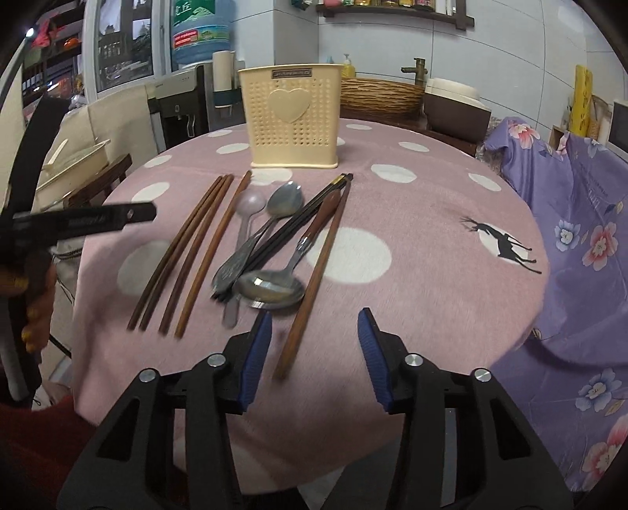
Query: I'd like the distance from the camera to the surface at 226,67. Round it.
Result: The depth is 0.64 m.
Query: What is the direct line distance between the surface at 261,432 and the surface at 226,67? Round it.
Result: About 0.98 m apart.
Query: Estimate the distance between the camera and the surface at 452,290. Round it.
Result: That's 0.17 m.
